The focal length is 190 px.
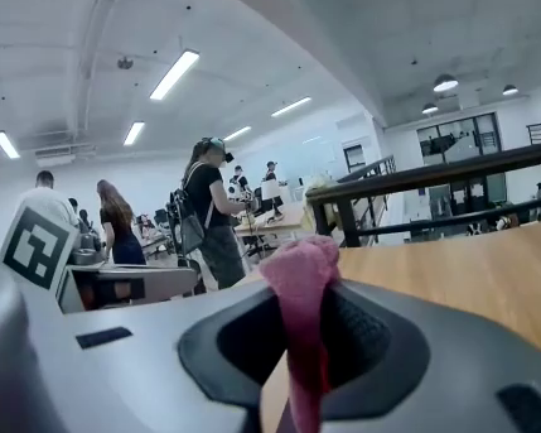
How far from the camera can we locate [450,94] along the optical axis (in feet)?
10.55

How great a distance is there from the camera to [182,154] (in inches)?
234.84

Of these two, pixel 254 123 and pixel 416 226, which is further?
pixel 254 123

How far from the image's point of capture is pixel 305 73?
3.77m

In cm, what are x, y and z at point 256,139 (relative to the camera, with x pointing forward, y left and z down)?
(597.0, 51.4, -250.7)

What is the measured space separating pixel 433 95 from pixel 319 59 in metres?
5.14

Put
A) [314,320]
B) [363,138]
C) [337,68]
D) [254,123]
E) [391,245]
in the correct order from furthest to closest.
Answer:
[254,123] > [363,138] > [337,68] > [391,245] > [314,320]

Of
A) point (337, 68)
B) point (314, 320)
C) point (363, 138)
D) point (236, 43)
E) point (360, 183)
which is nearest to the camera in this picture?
point (314, 320)

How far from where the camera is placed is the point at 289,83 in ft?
13.74

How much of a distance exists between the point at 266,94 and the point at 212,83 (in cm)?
156.1

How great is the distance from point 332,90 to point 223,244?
529.5 centimetres

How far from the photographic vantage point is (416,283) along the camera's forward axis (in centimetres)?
41.0

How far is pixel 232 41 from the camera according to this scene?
2454 millimetres

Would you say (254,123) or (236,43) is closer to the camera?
(236,43)

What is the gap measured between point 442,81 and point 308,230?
394.8cm

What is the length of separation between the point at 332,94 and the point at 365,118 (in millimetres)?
1215

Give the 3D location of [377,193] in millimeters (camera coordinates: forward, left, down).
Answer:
(720, -453, -88)

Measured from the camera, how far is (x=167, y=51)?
7.683ft

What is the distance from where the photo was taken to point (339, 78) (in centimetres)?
186.5

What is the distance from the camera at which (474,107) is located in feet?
9.91

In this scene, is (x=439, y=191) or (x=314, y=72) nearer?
(x=314, y=72)

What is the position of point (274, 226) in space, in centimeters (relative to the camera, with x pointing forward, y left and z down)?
(154.6, -2.9, 8.2)

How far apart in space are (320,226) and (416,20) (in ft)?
12.80
